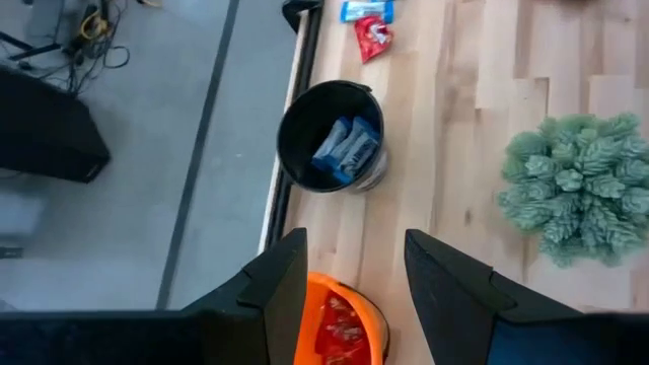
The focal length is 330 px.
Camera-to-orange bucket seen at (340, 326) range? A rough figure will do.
That's 17 in.

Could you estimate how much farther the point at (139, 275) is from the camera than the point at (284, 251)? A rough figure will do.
67 in farther.

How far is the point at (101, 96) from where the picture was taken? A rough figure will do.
Approximately 88 in.

